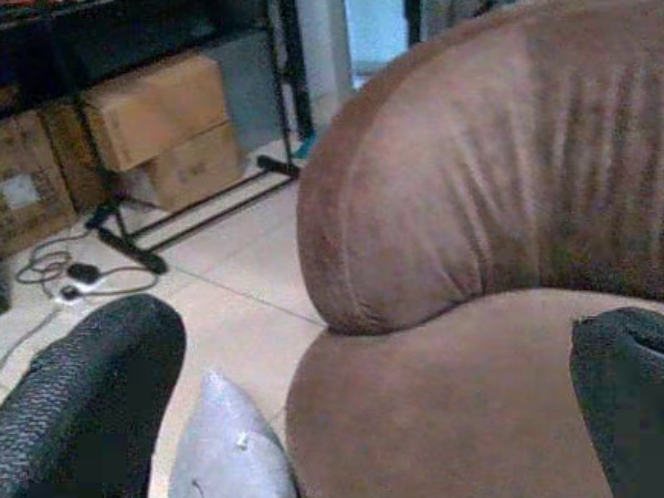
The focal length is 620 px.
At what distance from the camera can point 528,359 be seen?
68.4 centimetres

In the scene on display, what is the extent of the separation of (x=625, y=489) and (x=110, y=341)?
0.074 metres

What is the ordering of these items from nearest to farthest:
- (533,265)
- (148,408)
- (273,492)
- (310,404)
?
(148,408), (273,492), (310,404), (533,265)

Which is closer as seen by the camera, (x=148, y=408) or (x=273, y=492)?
(x=148, y=408)

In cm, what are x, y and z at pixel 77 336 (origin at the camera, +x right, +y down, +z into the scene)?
(-3.3, 1.1, 8.0)

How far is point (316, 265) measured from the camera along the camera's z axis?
753 millimetres

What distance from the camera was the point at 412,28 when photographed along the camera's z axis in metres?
1.136

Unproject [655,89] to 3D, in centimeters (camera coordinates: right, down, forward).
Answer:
(37.3, -18.3, 72.8)

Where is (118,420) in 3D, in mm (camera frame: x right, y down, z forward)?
(-26, 21, 75)

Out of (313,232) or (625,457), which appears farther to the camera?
(313,232)

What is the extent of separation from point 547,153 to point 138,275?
128.5 cm

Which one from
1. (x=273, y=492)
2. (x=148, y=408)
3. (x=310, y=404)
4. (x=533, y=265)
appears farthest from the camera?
(x=533, y=265)

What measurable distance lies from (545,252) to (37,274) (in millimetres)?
1556

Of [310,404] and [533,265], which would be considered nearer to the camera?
[310,404]

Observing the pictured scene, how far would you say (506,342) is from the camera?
0.722 metres

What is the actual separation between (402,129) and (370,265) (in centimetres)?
16.5

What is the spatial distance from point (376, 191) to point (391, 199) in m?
0.021

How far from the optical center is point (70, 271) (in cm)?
170.5

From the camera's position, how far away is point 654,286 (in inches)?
30.34

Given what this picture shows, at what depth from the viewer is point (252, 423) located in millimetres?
699

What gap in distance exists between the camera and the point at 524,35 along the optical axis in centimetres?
78.8

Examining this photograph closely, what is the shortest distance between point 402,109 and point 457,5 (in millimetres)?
492

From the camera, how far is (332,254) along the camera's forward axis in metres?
0.738
